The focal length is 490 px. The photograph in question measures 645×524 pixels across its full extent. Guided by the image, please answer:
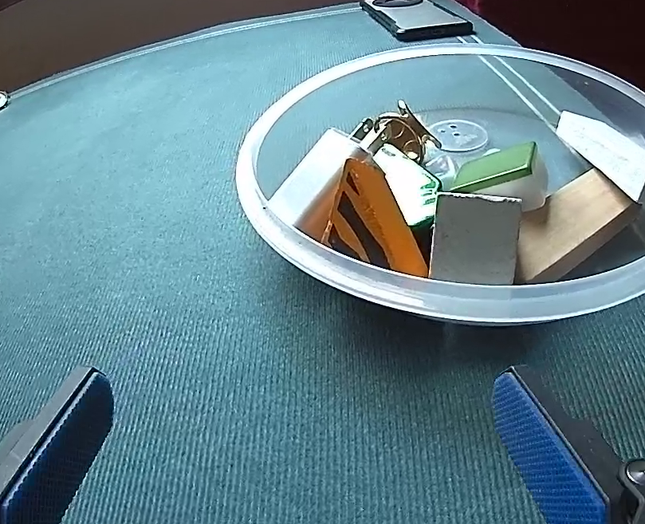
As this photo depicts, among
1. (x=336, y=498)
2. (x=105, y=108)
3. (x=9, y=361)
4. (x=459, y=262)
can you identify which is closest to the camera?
(x=336, y=498)

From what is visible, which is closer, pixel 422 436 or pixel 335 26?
pixel 422 436

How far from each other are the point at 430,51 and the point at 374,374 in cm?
22.0

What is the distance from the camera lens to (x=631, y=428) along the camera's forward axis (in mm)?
134

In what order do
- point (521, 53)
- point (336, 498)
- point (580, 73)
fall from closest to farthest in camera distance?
point (336, 498) → point (580, 73) → point (521, 53)

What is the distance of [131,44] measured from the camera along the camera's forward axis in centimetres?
70.4

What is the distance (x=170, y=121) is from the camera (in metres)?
0.352

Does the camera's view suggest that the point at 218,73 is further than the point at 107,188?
Yes

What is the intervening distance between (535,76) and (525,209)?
0.490 feet

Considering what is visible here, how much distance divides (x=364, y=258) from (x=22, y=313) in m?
0.176

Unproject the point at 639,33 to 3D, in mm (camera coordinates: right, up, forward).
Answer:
(395, 272, 466)

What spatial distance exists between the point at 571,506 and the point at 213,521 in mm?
107

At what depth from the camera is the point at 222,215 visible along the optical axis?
0.824 feet

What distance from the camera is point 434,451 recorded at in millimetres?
144

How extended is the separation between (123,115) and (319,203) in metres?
0.277

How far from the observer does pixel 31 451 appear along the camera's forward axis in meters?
0.074

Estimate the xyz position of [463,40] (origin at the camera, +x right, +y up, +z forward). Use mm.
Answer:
(130, 198, 400)

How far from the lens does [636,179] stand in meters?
0.173

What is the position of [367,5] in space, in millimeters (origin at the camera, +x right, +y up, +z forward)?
(53, 290, 505)

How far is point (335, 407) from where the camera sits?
6.36 inches

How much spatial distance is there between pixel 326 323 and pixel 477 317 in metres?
0.067

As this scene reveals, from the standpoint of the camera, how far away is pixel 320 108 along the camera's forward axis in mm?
277

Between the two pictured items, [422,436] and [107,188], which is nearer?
[422,436]
